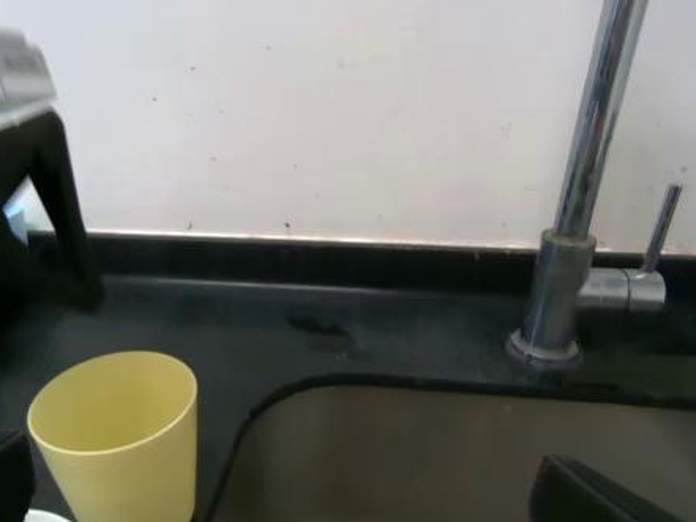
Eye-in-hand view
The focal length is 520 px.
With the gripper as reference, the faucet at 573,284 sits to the right.
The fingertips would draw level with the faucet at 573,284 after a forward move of 25.5 centimeters.
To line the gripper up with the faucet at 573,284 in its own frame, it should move 20.3 centimeters right and 9.7 centimeters down.
